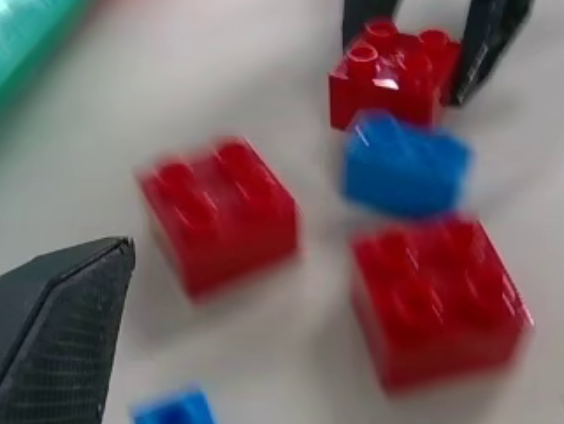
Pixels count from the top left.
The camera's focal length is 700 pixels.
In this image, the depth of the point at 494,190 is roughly 189 millimetres.
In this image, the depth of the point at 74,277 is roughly 82 millimetres.
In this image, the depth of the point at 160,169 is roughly 186 millimetres.
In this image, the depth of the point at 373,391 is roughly 158 millimetres.
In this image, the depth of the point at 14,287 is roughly 79 millimetres.
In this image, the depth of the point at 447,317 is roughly 151 millimetres.
